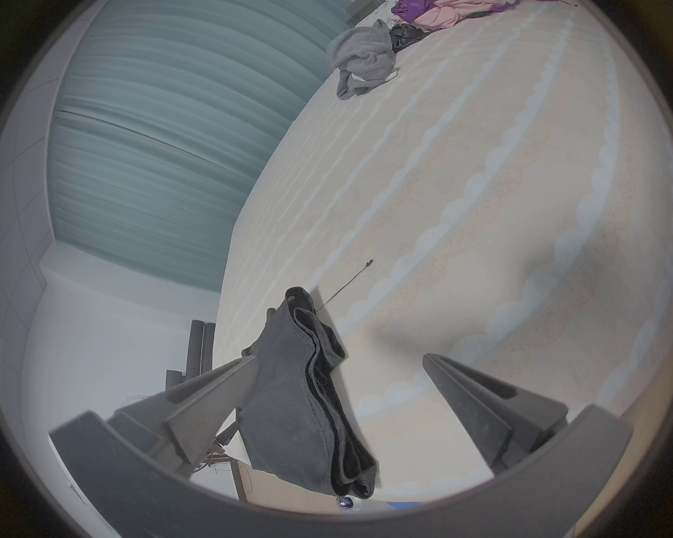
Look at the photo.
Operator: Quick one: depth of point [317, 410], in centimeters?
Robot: 13.7 cm from the camera.
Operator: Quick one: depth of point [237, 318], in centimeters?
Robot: 47.9 cm from the camera.
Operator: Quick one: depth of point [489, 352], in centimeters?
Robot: 7.8 cm from the camera.
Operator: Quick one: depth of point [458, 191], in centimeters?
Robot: 11.8 cm from the camera.
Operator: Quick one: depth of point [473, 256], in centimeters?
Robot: 10.1 cm from the camera.
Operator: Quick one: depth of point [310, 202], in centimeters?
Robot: 30.8 cm from the camera.
